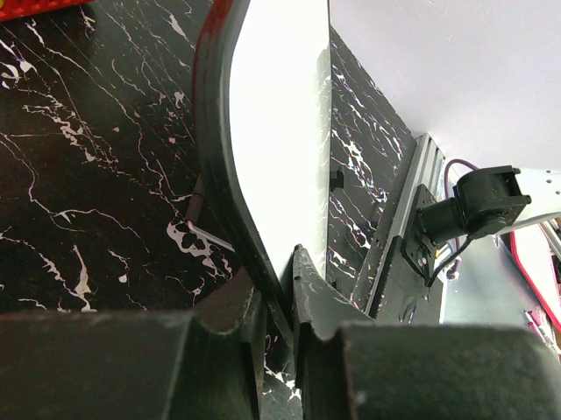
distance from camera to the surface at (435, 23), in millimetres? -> 649 mm
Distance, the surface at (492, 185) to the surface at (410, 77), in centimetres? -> 36.1 cm
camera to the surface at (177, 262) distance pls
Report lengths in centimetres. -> 27.4 cm
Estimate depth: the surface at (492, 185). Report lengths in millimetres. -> 467 mm
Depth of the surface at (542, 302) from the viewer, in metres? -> 0.847 m
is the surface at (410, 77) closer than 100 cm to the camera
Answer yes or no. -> yes
